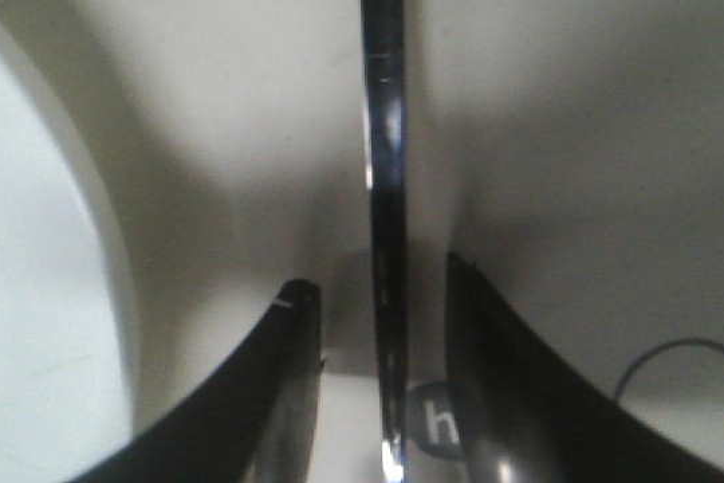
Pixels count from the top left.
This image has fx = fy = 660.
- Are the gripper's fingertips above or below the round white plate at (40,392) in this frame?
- above
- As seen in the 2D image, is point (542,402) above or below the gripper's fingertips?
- below
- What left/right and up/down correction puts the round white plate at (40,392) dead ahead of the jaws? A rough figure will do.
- left: 7 cm; down: 2 cm
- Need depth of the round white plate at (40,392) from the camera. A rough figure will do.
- roughly 14 cm
